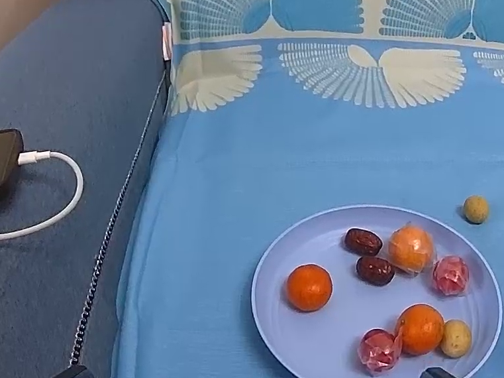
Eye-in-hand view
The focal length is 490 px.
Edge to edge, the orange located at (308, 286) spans 3.6 cm.
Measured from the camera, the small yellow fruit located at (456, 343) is 33.2 cm away.
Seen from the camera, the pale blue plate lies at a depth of 36.2 cm.
